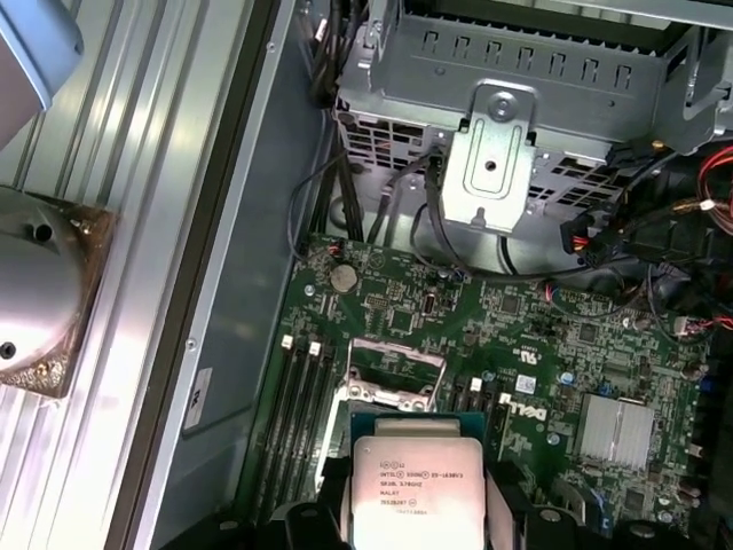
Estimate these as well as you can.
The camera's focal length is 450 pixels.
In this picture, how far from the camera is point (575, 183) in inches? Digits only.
11.7
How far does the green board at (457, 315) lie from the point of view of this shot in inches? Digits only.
13.1
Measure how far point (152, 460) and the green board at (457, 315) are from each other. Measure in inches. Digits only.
8.6
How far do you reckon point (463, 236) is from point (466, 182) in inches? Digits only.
3.8
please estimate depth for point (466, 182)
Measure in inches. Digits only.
10.2
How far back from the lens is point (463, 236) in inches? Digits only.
13.8
